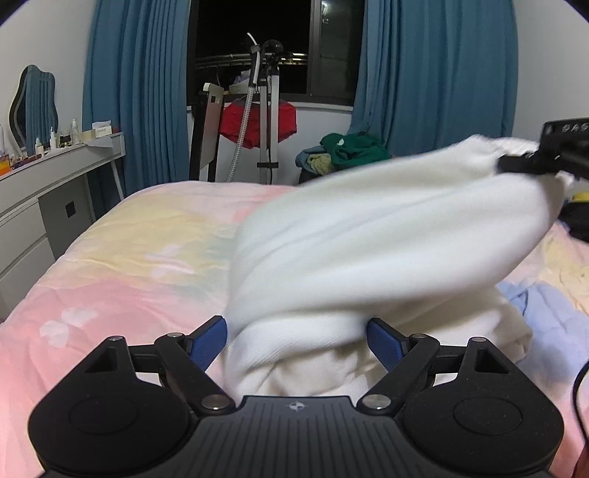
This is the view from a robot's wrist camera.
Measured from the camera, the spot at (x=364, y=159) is 1.4 meters away.
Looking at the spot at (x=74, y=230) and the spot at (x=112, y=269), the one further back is the spot at (x=74, y=230).
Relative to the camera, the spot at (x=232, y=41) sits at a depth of 1.6 meters.
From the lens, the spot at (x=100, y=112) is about 1.4 meters away.
